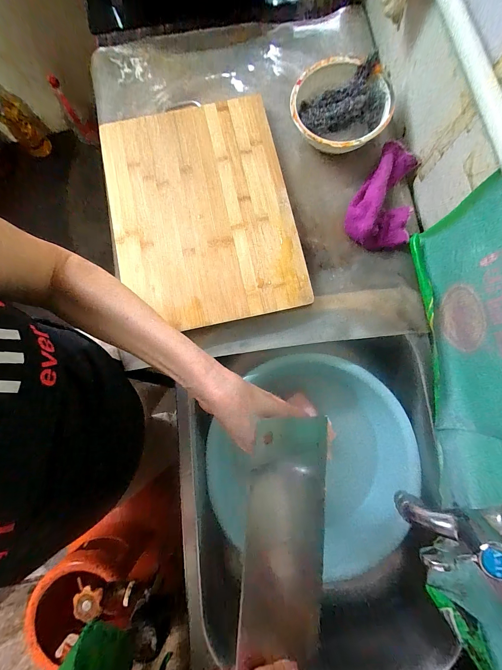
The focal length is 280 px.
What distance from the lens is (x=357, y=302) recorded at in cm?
43.7

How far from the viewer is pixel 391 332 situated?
0.428 metres

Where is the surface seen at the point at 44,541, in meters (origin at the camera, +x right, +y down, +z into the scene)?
(-0.245, 0.246, 0.332)

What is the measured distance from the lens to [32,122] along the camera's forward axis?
1.256 m

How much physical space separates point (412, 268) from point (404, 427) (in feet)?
0.830

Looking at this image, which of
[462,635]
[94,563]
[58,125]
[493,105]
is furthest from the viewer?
[58,125]

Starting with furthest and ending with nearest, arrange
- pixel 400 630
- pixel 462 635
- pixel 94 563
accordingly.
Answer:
1. pixel 94 563
2. pixel 400 630
3. pixel 462 635

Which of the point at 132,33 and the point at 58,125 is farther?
the point at 58,125

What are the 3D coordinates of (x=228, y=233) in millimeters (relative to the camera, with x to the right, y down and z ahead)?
(-36, -158, 438)

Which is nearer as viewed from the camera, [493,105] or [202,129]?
[493,105]

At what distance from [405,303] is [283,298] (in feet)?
0.622

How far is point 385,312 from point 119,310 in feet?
1.222

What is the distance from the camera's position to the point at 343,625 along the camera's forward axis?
44.8cm

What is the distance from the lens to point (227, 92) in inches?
21.62

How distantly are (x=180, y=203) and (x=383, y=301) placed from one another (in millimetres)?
360

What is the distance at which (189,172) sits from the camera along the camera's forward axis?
46.0 centimetres

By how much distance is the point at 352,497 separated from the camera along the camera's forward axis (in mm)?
494

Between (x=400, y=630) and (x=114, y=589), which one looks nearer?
(x=400, y=630)

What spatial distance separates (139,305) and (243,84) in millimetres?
514

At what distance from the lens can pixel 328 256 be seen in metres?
0.449

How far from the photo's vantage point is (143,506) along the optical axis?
0.671 m

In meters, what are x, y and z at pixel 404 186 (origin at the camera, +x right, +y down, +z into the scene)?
(0.252, -0.243, 0.459)

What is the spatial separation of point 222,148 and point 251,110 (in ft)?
0.246
